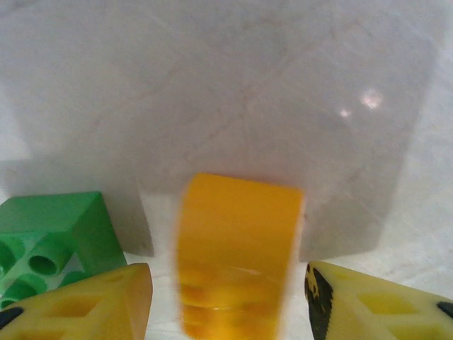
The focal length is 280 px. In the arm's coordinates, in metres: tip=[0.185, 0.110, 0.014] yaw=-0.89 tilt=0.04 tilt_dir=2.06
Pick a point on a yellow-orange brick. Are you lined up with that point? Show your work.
Yellow-orange brick: pixel (237, 241)
Where the gripper would land: (227, 275)
Gap right in the picture ≈ 0.003 m
Gap up in the picture ≈ 0.025 m
Picture right, in the arm's axes = (cos(yaw), sin(yaw)) = (cos(-0.89), sin(-0.89)) = (0.629, -0.777)
Picture up, in the arm's axes = (-sin(yaw), cos(yaw)) = (0.777, 0.629)
Move = gap right × picture right + gap up × picture up = 0.003 × (0.629, -0.777) + 0.025 × (0.777, 0.629) = (0.021, 0.013) m
New position = tip + move = (0.185, 0.110) + (0.021, 0.013) = (0.206, 0.123) m
Distance to move = √(0.021² + 0.013²) = 0.025 m
Lined up (within 0.02 m)? 0.025 ≥ 0.02, so no
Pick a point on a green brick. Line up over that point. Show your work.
Green brick: pixel (49, 241)
Where the gripper would land: (227, 275)
Gap right in the picture ≈ -0.045 m
Gap up in the picture ≈ 0.025 m
Picture right, in the arm's axes = (cos(yaw), sin(yaw)) = (cos(-0.89), sin(-0.89)) = (0.629, -0.777)
Picture up, in the arm's axes = (-sin(yaw), cos(yaw)) = (0.777, 0.629)
Move = gap right × picture right + gap up × picture up = -0.045 × (0.629, -0.777) + 0.025 × (0.777, 0.629) = (-0.009, 0.051) m
New position = tip + move = (0.185, 0.110) + (-0.009, 0.051) = (0.176, 0.161) m
Distance to move = √((-0.009)² + 0.051²) = 0.052 m
Already lined up (within 0.02 m)? 0.052 ≥ 0.02, so no
